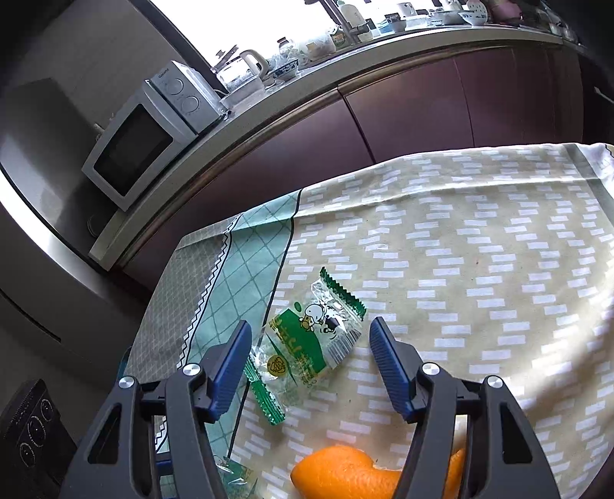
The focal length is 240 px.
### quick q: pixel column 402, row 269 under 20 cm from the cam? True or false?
true

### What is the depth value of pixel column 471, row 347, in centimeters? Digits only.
9.0

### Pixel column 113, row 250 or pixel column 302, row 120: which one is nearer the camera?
pixel column 302, row 120

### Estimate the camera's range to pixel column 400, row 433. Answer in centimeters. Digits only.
8.5

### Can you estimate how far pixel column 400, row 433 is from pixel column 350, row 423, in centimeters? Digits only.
2.6

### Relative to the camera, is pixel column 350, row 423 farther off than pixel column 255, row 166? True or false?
false

